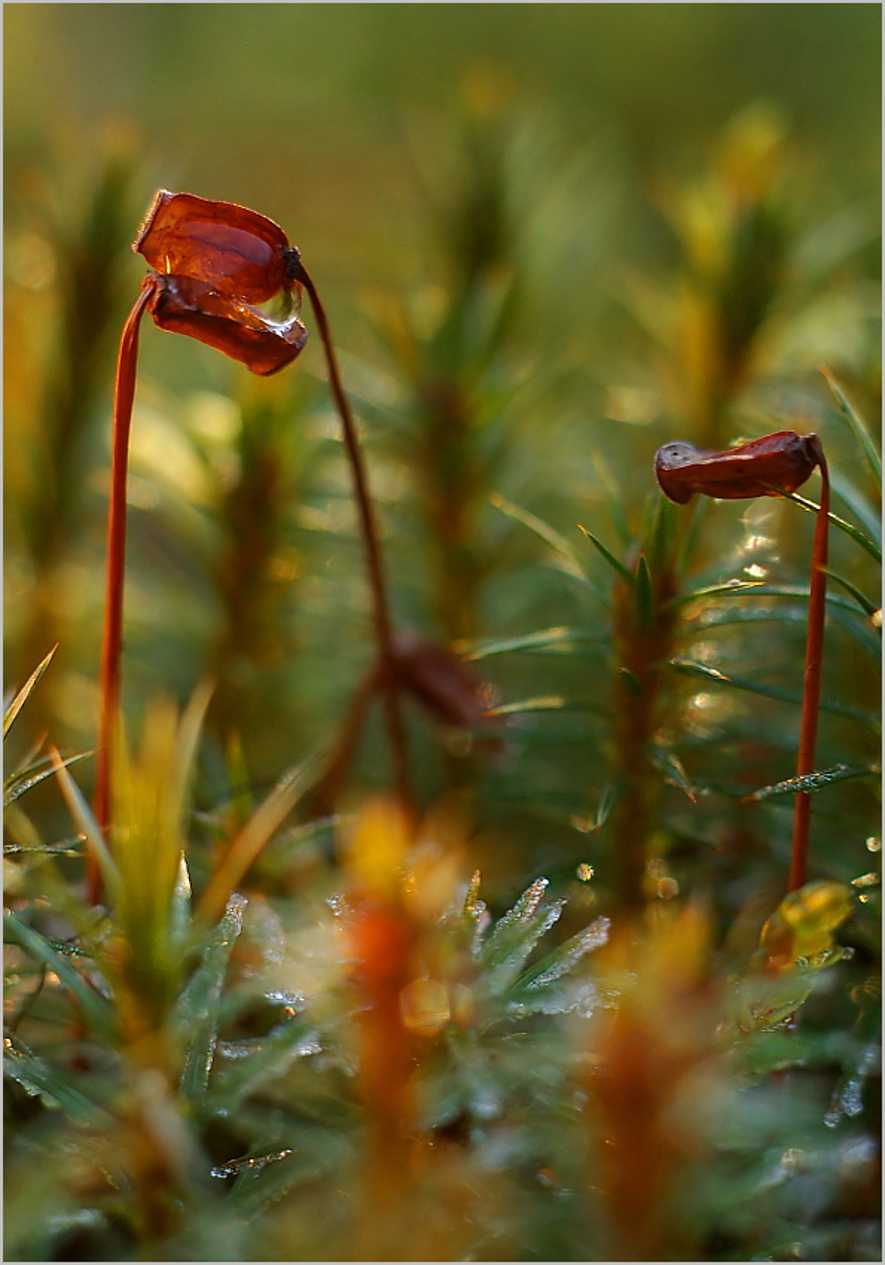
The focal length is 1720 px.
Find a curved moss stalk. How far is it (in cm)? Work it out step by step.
Position in the image: (115, 564)
Edge pixels: (92, 899), (146, 279)
Size in the image = √((146 - 92)² + (899 - 279)²) = 622 px
Physical size ≈ 2.0 cm
Distance from the camera = focal length × physical size / size in the image = 1720 × 2.0 / 622 = 5.5 cm
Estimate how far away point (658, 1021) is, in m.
0.042
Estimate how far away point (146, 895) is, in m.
0.046
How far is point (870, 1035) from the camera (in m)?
0.053
